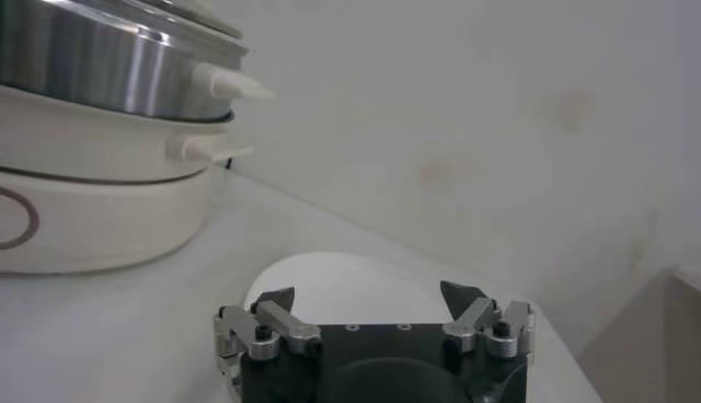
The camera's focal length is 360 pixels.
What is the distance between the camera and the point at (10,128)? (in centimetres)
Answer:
Approximately 23.3 cm.
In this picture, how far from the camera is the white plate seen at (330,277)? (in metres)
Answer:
Approximately 0.432 m.
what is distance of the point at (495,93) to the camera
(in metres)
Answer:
Approximately 0.584 m.
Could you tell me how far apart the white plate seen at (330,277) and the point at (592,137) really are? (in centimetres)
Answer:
Approximately 47.9 cm.
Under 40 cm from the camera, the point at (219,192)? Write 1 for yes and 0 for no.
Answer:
0
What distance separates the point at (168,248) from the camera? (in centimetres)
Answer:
Approximately 36.4 cm.
